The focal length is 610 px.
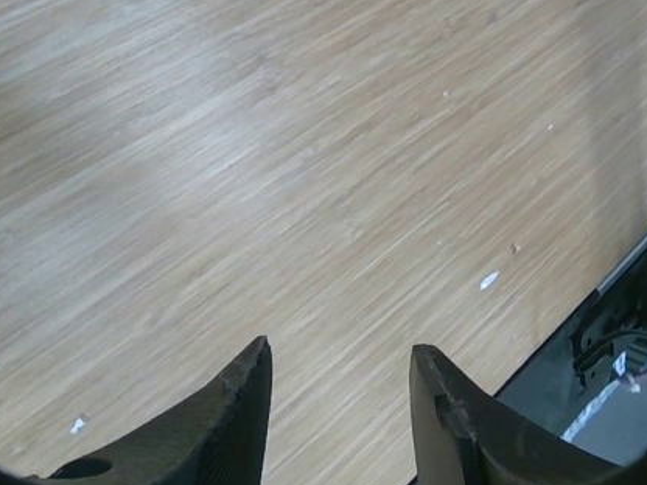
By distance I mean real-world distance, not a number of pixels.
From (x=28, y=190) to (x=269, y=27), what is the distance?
111mm

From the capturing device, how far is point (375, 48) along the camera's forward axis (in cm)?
28.4

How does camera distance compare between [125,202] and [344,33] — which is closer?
[125,202]

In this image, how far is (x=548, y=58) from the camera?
36.3 cm

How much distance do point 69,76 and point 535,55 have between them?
26.0 centimetres

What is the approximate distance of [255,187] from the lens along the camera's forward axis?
26.6 cm

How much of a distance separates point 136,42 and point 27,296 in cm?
9.8

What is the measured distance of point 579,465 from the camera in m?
0.068

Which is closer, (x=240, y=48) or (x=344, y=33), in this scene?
(x=240, y=48)

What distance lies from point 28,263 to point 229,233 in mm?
78

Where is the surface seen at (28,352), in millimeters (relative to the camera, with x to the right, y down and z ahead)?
(-107, 40, 226)

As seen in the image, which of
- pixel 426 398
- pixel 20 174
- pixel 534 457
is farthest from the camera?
pixel 20 174

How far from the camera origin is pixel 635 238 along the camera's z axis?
1.635ft

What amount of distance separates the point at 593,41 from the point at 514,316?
0.614 ft

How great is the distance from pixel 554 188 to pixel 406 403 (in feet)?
0.572

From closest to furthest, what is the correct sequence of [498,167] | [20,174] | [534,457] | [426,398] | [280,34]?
[534,457]
[426,398]
[20,174]
[280,34]
[498,167]

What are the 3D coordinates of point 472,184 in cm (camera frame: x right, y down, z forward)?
(8.6, -3.4, 35.2)

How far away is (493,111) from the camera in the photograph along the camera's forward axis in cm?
34.6

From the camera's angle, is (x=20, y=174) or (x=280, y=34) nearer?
(x=20, y=174)

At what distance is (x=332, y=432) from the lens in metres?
0.336

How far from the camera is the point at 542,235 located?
0.411m

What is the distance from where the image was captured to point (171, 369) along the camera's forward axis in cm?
26.4

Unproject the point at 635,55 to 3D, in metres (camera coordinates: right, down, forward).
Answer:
(0.219, -0.132, 0.421)
